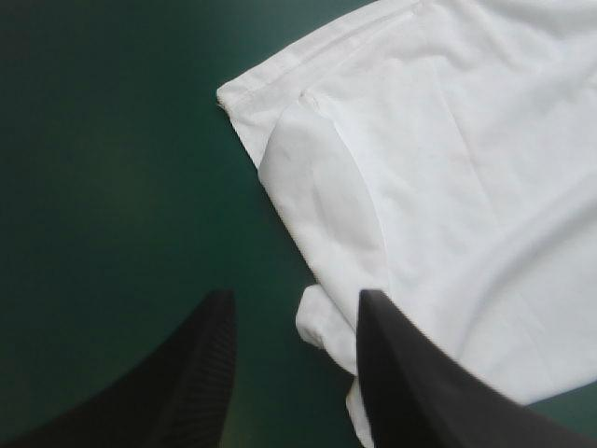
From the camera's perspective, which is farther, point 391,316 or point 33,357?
point 33,357

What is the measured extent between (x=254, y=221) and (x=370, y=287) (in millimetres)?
103

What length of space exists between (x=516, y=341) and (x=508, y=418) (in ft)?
0.890

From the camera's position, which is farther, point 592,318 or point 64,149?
point 64,149

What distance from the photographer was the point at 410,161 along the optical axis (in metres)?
0.346

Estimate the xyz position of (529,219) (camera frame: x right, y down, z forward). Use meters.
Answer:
(0.163, 0.013, 0.324)

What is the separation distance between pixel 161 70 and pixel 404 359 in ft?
1.253

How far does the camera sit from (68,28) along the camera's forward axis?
43.9 centimetres

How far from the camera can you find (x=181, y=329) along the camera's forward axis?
0.094 m

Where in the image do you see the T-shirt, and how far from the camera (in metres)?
[322, 201], 0.330 metres

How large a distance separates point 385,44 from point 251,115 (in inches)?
4.89

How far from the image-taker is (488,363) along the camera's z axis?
0.302 metres

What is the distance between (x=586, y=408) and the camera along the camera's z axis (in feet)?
0.947

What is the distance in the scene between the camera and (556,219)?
1.056 ft

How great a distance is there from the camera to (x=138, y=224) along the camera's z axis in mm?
371

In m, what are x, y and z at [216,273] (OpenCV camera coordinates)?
(-0.059, 0.055, 0.349)

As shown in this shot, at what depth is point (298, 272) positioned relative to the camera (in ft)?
1.114
